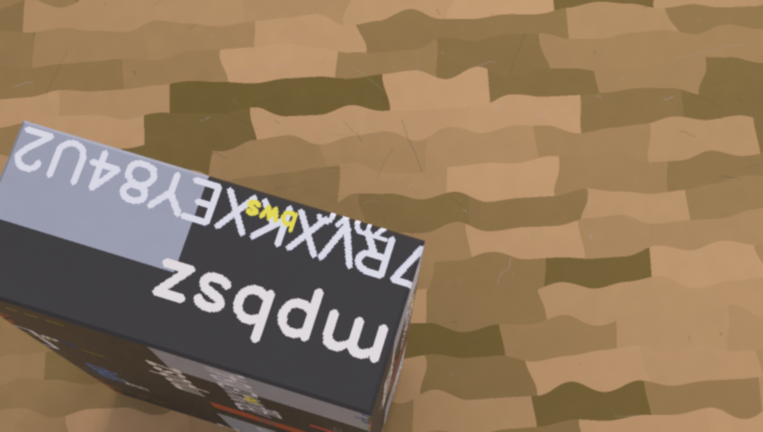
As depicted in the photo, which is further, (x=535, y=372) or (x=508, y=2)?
(x=508, y=2)

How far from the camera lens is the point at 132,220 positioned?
25.5cm

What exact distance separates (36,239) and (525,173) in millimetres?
221

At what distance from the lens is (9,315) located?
274 millimetres

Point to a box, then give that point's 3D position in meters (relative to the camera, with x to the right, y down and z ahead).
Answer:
(202,288), at (-0.036, 0.015, 0.251)

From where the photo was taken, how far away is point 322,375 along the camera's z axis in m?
0.25

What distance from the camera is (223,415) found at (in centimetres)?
36.5

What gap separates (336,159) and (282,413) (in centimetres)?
15.3

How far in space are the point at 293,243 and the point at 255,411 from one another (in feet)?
0.26

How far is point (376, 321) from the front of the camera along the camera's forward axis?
25.0 centimetres

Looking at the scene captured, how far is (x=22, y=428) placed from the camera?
0.41 meters

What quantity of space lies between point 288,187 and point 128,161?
178 mm

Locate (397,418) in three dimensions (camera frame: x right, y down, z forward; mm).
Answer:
(5, 67, 414)

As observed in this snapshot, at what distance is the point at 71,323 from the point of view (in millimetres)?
251

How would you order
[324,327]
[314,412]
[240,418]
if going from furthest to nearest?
[240,418] > [314,412] > [324,327]

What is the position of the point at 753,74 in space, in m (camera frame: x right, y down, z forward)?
(0.134, -0.051, 0.448)

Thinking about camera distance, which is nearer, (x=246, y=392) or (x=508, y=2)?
(x=246, y=392)

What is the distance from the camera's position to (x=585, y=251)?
16.93 inches
